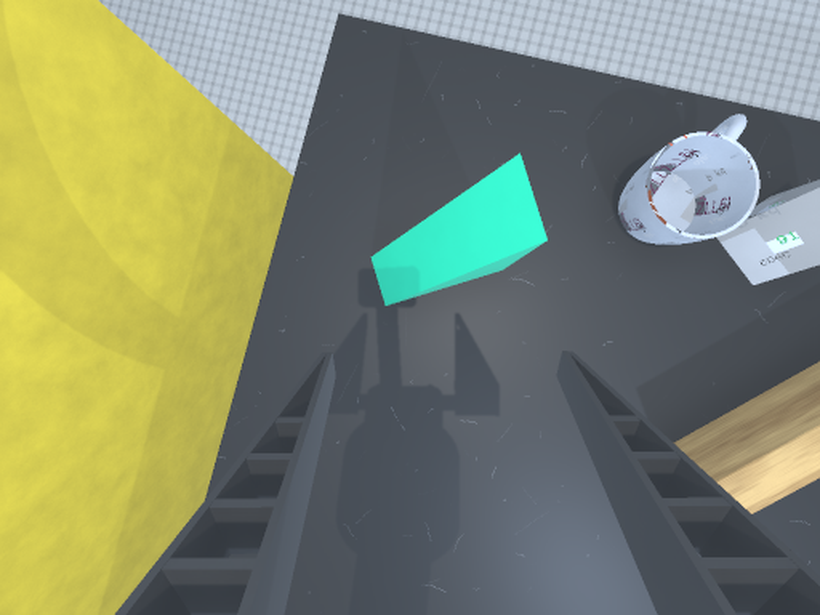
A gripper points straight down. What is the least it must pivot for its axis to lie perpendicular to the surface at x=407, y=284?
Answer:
Around 54 degrees.
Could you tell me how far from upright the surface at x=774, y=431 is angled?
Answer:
Around 0 degrees.
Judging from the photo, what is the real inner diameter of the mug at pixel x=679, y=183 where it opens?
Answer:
Around 7.4 cm.
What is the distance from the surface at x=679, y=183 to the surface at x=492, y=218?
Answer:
Around 22.9 cm.
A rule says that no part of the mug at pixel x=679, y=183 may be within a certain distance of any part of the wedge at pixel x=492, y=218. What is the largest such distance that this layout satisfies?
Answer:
Around 10.8 cm.
